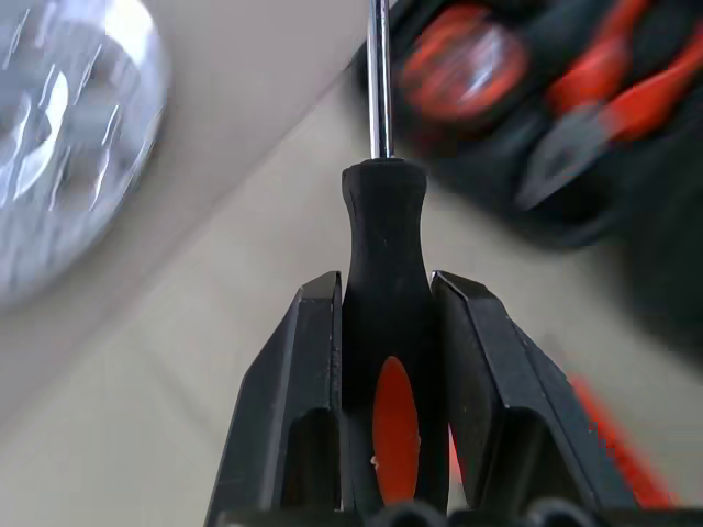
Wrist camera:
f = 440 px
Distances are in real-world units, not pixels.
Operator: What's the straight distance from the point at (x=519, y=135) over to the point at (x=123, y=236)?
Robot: 18.5 centimeters
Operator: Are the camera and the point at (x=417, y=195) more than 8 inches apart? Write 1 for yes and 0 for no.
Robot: 0
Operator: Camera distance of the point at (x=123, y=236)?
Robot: Its depth is about 20.7 centimeters.
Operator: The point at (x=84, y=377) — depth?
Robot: That's 19.2 centimeters.
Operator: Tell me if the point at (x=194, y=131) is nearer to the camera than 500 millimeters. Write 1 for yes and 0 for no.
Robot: 1
